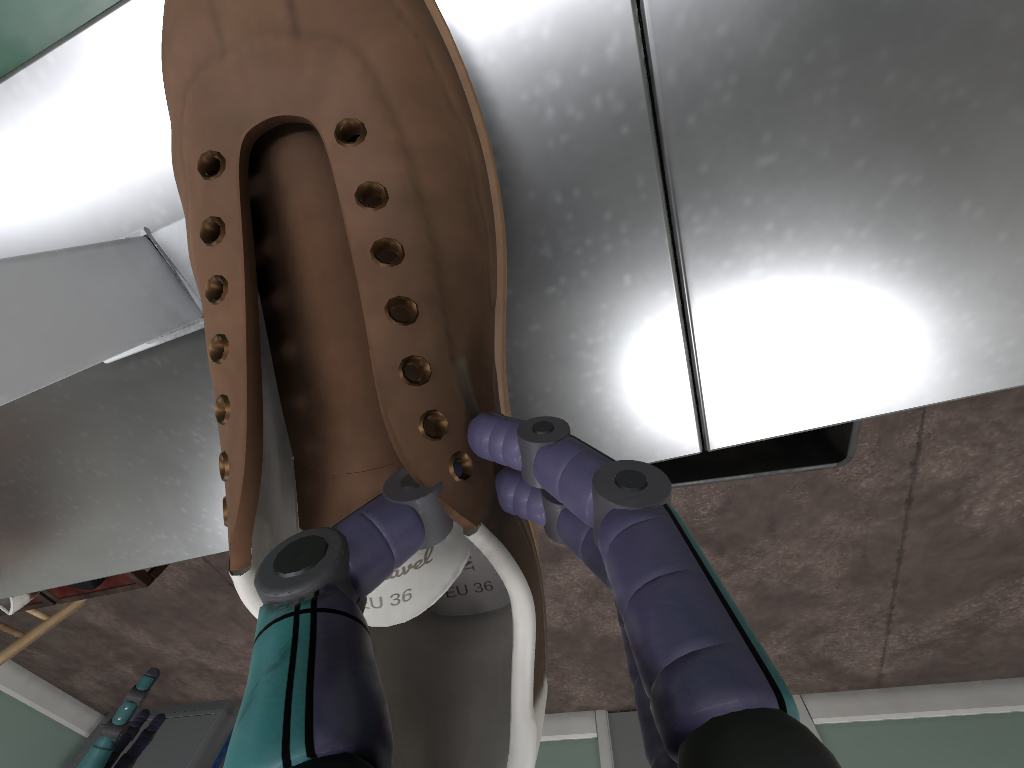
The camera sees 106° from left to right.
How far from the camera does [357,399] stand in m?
0.091

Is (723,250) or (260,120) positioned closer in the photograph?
(260,120)

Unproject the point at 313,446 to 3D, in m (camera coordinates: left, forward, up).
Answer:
(0.048, 0.095, -0.015)

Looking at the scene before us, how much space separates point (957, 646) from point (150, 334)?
2449 millimetres

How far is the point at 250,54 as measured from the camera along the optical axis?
8.1 cm

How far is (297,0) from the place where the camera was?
8.1cm

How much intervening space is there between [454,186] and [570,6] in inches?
3.05

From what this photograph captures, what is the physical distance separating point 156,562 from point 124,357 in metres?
0.167

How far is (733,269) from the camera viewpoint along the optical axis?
15.0cm

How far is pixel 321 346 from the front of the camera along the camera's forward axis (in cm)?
9.1

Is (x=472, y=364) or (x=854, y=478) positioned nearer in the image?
(x=472, y=364)

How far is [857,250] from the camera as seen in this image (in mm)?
144

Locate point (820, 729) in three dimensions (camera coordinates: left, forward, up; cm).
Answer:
(-126.4, 159.5, -141.6)

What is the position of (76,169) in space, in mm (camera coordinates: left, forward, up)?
(167, 149, 82)

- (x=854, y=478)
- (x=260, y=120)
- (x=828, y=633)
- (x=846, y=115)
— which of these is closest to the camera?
(x=260, y=120)

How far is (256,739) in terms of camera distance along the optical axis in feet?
0.125

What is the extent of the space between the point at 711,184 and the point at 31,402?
342mm

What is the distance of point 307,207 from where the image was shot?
3.54 inches

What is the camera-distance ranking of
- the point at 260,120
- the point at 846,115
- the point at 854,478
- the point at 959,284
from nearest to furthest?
the point at 260,120 → the point at 846,115 → the point at 959,284 → the point at 854,478

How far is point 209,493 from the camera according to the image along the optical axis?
23.1 centimetres

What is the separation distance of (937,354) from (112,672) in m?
3.331

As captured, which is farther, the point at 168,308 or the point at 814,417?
the point at 814,417

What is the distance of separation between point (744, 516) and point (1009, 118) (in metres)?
1.336
